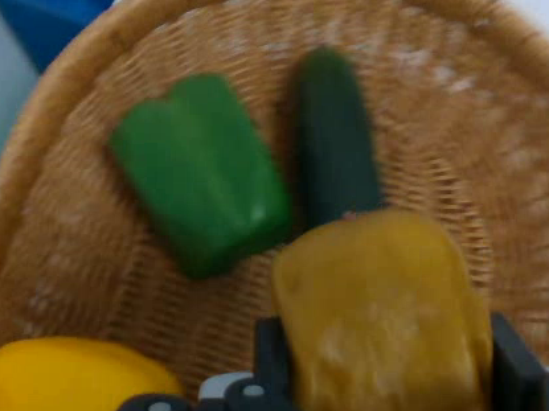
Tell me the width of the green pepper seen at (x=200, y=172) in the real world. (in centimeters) About 6.0cm, judging by the image.
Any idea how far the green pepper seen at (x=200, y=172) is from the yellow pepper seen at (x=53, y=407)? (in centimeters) About 11.6cm, straight-line.
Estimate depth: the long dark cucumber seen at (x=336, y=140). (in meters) Somewhere near 0.361m.
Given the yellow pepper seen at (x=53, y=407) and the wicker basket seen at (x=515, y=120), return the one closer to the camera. Looks like the yellow pepper.
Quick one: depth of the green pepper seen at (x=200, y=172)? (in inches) Estimated at 13.6in.
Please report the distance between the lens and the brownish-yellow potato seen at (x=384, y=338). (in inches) About 6.6in from the camera.
